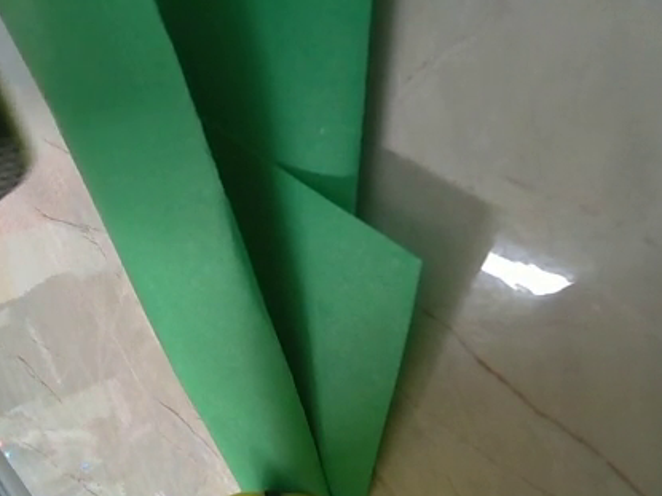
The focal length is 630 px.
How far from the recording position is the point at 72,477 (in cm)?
18.7

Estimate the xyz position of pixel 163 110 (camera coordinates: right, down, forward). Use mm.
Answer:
(-18, -15, 69)

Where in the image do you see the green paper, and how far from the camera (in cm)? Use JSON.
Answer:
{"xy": [227, 147], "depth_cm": 6.9}

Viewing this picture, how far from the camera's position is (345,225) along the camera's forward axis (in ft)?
0.204

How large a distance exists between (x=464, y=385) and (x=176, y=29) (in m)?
0.048

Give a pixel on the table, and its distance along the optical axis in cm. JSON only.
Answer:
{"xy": [594, 99], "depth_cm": 4.5}

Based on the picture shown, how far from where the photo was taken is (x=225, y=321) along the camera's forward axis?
0.253 ft

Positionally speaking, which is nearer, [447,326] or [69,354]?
[447,326]

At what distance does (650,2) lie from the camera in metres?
0.041

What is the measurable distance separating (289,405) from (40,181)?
0.081 m

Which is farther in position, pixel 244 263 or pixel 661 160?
pixel 244 263

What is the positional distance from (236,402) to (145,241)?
0.025 metres

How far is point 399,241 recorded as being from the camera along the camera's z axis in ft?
0.202

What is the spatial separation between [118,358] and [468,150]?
9.6cm

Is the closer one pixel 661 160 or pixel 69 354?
pixel 661 160

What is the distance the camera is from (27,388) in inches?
7.59

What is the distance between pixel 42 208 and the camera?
130mm

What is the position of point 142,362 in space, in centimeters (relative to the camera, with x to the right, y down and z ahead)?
(-3.6, 2.2, 11.6)

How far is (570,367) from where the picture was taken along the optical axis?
5.3 cm
